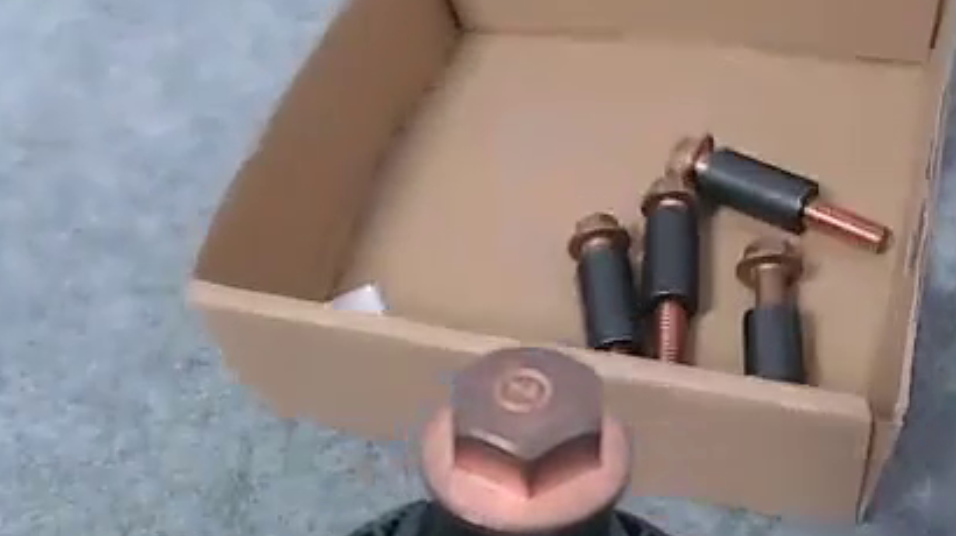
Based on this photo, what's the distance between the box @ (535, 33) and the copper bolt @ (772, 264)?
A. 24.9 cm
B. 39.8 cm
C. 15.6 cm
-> C.
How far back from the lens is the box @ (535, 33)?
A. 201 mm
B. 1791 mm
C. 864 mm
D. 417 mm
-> D.
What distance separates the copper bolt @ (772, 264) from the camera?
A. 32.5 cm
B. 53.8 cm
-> A.
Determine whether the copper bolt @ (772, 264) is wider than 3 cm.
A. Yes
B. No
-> B.
